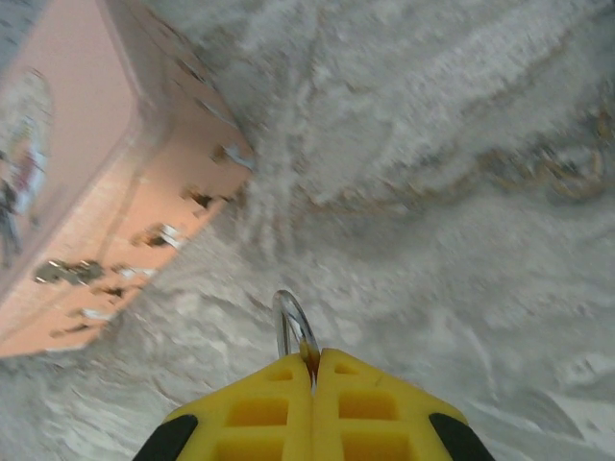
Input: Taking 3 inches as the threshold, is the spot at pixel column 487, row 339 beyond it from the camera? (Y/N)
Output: Y
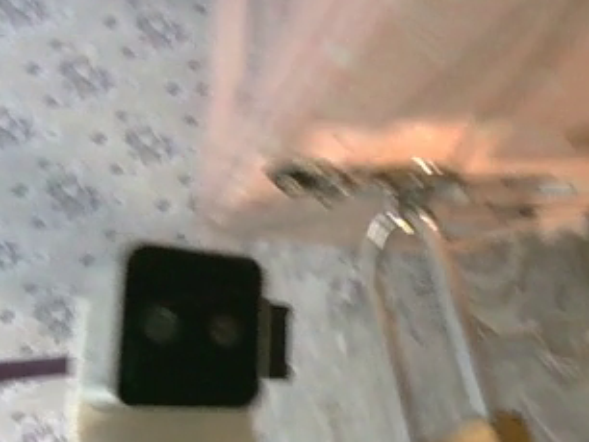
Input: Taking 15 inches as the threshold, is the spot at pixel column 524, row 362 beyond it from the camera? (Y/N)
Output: N
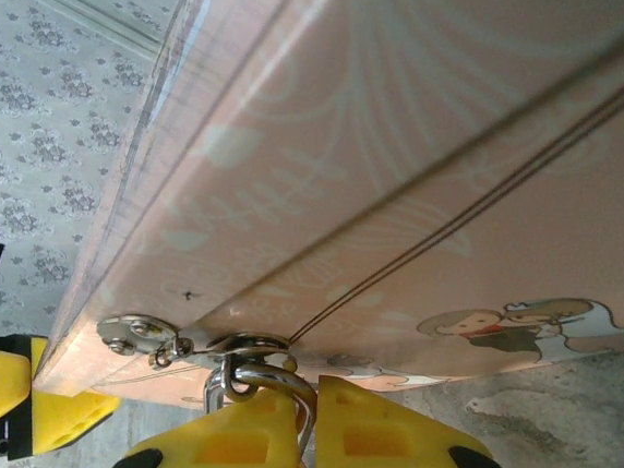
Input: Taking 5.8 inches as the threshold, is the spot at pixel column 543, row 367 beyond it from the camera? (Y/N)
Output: N
